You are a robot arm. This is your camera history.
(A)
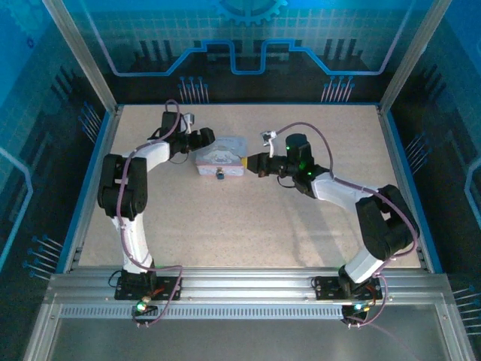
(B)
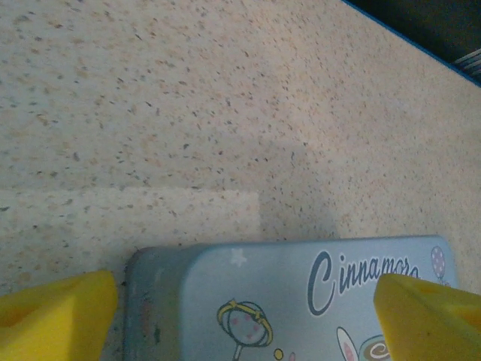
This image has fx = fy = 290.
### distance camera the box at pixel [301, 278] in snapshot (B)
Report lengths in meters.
0.105 m.

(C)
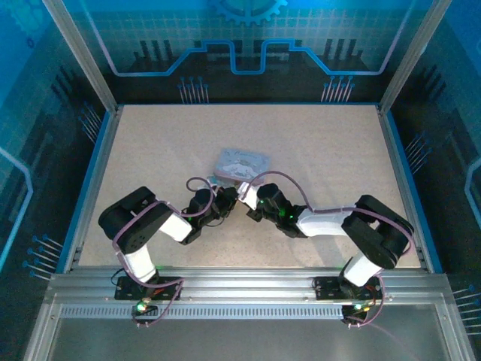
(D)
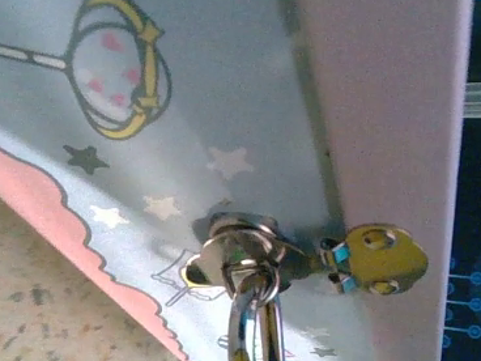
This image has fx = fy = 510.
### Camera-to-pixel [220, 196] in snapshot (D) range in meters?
0.082 m.

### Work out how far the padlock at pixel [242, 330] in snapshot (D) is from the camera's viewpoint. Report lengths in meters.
0.080 m.

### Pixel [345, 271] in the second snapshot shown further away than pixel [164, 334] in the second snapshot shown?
Yes.

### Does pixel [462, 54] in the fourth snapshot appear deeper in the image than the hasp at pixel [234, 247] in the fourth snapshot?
No.

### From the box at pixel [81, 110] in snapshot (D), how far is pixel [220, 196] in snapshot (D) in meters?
0.025 m.

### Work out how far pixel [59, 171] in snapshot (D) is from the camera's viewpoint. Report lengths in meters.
0.084 m.

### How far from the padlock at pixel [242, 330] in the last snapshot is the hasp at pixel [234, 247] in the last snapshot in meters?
0.014 m.

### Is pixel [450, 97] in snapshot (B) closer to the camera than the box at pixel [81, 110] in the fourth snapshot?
No.

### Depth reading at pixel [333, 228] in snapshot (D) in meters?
0.082 m.

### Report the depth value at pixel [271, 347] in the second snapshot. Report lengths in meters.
0.094 m.

